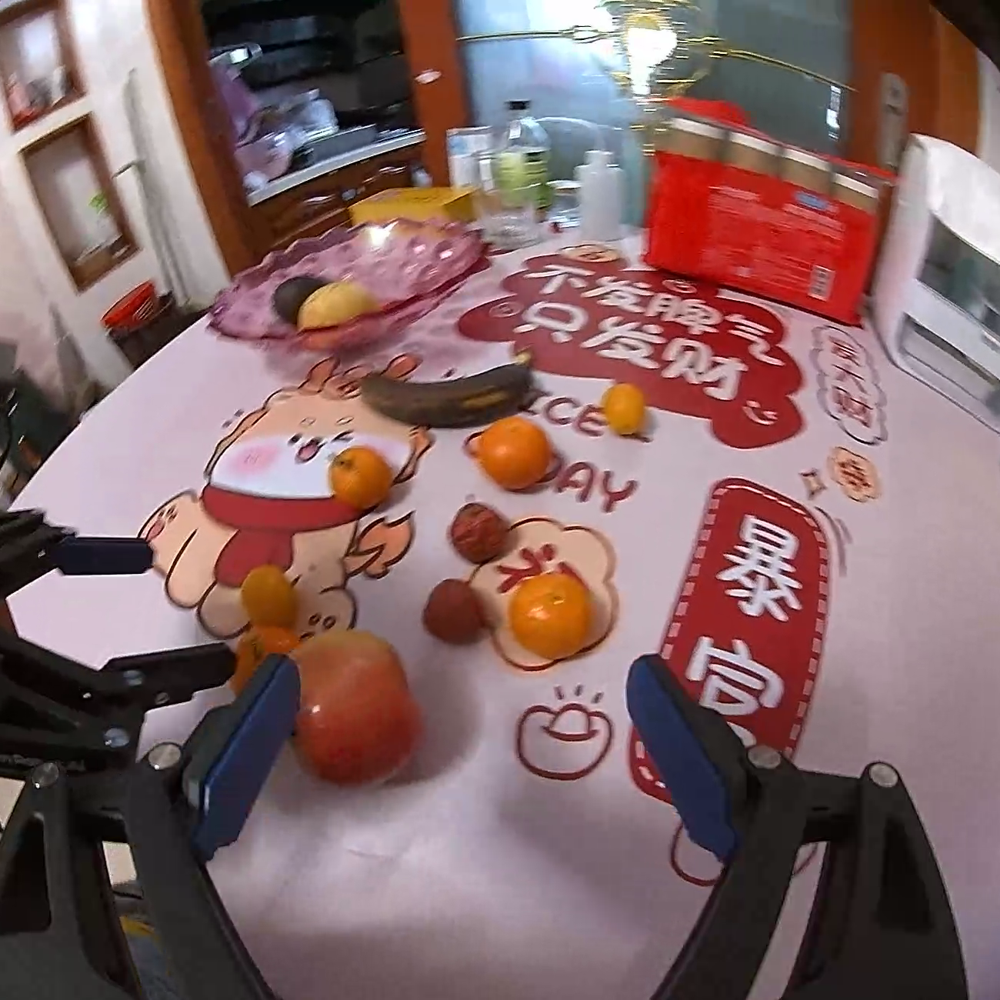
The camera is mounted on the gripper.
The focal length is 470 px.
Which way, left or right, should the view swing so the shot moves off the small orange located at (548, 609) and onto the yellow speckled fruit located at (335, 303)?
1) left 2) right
1)
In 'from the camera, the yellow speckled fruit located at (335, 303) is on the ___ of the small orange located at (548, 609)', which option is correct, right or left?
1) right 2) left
2)
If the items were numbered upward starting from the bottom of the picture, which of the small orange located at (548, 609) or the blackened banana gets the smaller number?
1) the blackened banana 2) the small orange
2)
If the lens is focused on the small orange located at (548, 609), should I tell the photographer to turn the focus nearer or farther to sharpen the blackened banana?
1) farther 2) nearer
1)
